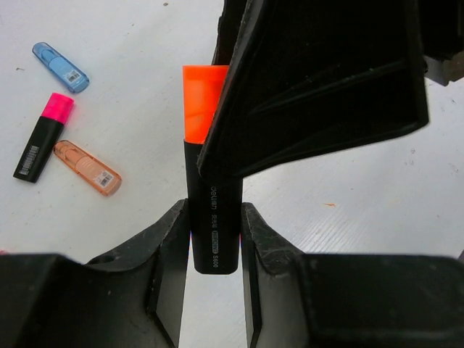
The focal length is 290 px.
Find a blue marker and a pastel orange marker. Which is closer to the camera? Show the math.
Blue marker: at (61, 67), depth ≈ 33.8 cm
Pastel orange marker: at (88, 167), depth ≈ 30.5 cm
Compare the depths: 30.5 < 33.8
Closer: pastel orange marker
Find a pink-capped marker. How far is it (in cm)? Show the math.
Location: (42, 138)
Edge pixels: (23, 180), (65, 95)
Apparent size = sqrt((65 - 23)^2 + (180 - 95)^2) = 95 px
Actual size ≈ 10.5 cm
Depth = focal length * actual size / apparent size = 290 * 10.5 / 95 = 32.1 cm
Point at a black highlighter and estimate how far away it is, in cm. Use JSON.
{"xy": [213, 225], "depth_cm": 13.9}
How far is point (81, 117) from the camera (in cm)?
33.5
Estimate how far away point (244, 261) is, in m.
0.110
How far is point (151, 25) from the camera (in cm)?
37.9
